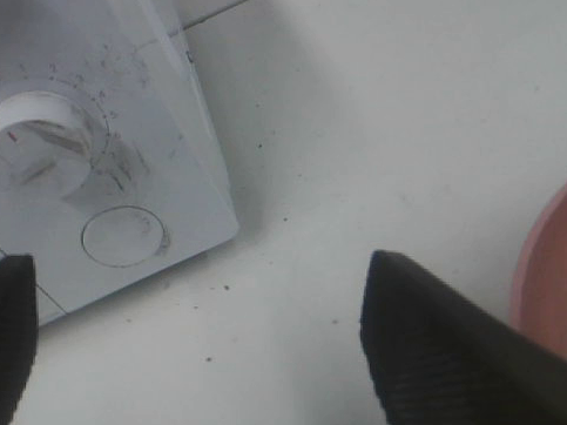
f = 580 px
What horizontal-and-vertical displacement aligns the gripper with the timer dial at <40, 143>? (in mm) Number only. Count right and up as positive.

(-52, +0)

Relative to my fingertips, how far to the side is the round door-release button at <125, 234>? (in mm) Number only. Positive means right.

-29

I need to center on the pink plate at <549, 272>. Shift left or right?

right

